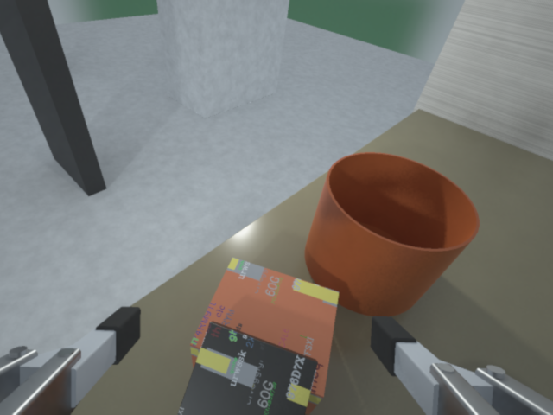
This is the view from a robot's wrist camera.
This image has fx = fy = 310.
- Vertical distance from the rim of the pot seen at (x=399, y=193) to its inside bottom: 12.6 cm
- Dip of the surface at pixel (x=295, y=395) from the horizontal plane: 31°
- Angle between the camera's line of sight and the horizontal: 42°
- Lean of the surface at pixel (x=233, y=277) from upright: 90°
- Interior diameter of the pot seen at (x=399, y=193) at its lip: 15.8 cm
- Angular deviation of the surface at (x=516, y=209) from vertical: 90°
